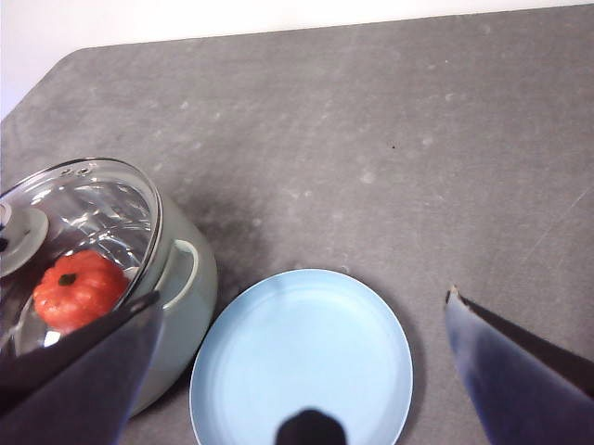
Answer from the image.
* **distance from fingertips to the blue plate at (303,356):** 28.0cm
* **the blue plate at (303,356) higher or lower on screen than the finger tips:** lower
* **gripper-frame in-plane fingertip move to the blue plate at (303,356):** left: 0.1cm and down: 18.9cm
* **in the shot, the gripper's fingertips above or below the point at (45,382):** above
